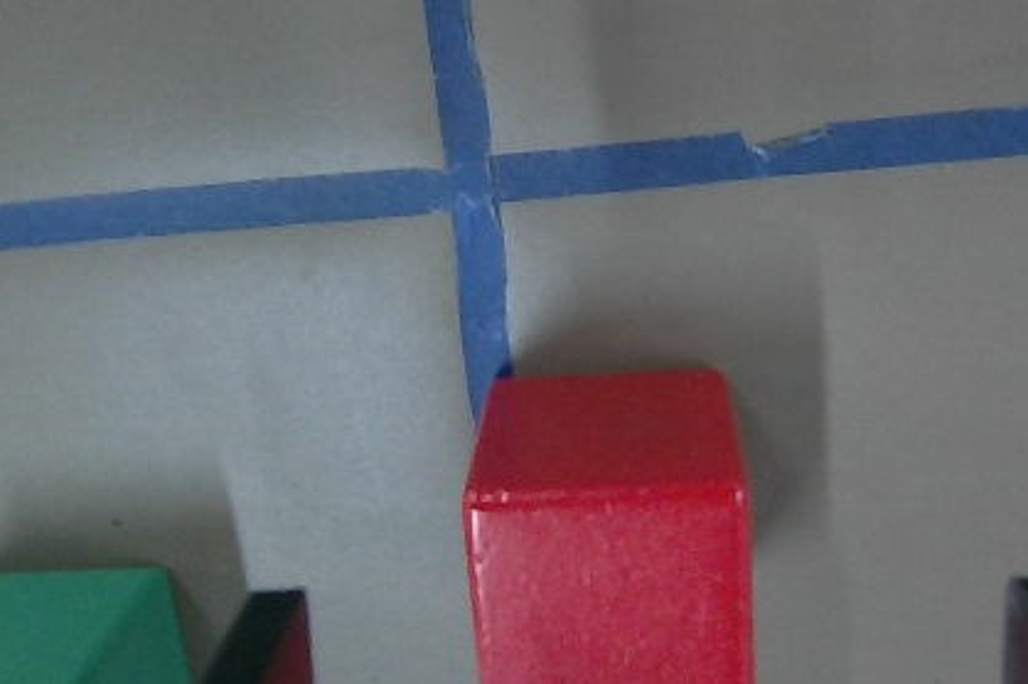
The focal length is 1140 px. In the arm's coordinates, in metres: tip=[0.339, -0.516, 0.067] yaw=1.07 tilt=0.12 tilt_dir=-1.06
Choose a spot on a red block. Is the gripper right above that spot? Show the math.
Red block: at (606, 522)
Spot straight below the gripper: (648, 496)
Gap right in the picture ≈ -0.007 m
Gap up in the picture ≈ -0.004 m
Picture right, in the arm's axes = (cos(yaw), sin(yaw)) = (cos(1.07), sin(1.07)) = (0.480, 0.877)
Picture up, in the arm's axes = (-sin(yaw), cos(yaw)) = (-0.877, 0.480)
Move = gap right × picture right + gap up × picture up = -0.007 × (0.480, 0.877) + (-0.004) × (-0.877, 0.480) = (0.000, -0.008) m
New position = tip + move = (0.339, -0.516) + (0.000, -0.008) = (0.339, -0.524) m
Distance to move = √(0.000² + (-0.008)²) = 0.008 m
Lined up (within 0.02 m)? 0.008 < 0.02, so yes
